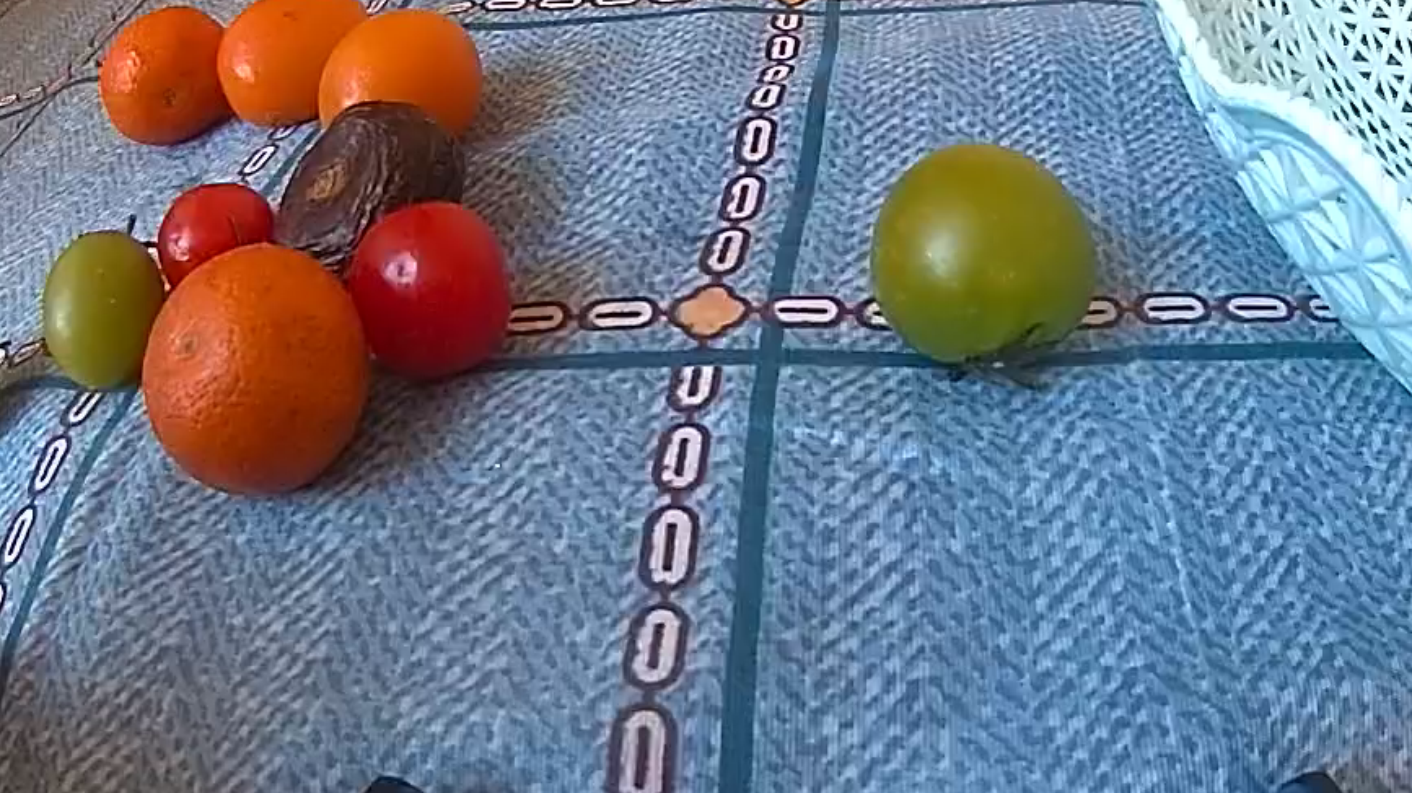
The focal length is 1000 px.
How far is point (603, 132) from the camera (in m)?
0.193
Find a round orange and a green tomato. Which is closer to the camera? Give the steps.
Round orange: at (279, 39), depth: about 19.5 cm
Green tomato: at (984, 261), depth: about 13.7 cm
Depths: 13.7 < 19.5
Closer: green tomato
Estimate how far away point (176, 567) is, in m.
0.132
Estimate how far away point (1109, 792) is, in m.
0.111
